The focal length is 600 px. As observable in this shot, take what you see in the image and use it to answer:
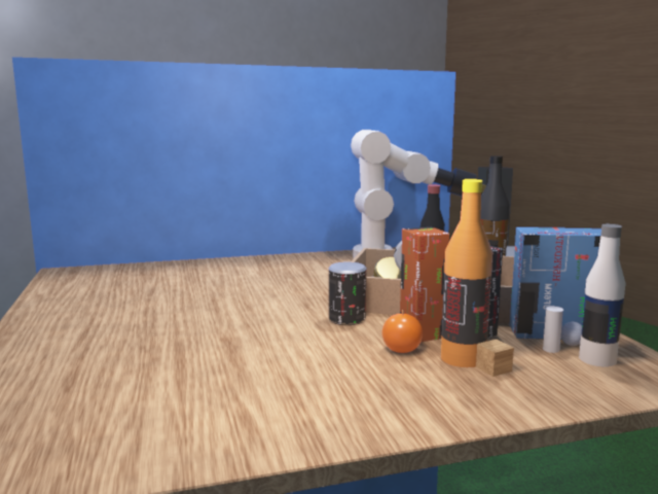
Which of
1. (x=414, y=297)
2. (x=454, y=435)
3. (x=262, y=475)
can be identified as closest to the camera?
(x=262, y=475)

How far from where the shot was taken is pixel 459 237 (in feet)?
3.109

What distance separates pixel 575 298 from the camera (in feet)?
3.505

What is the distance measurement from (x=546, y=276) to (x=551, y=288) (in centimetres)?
2.5

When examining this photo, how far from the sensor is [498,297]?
1093 millimetres

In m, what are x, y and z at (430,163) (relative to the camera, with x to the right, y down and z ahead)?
(0.286, -0.236, 1.687)

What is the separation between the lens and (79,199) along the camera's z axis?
157.9 centimetres

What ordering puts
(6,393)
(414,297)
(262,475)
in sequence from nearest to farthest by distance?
(262,475) < (6,393) < (414,297)

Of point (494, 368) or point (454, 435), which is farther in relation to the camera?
point (494, 368)

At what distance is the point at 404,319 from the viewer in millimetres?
1018

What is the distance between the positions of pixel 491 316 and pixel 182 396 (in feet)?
1.827

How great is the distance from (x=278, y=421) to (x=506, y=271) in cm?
78.0

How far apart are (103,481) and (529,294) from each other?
0.745 metres

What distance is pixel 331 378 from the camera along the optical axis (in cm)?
94.3

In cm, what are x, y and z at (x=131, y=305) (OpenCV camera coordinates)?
(-41.5, 12.2, 130.0)

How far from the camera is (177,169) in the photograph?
1620 millimetres

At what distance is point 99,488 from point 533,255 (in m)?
0.764

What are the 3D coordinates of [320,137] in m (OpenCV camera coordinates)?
(-0.023, -0.306, 1.694)

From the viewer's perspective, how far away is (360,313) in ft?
3.835

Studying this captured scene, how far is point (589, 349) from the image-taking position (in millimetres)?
976

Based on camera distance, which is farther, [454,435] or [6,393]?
[6,393]

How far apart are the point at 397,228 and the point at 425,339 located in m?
0.762

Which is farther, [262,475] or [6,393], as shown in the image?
[6,393]
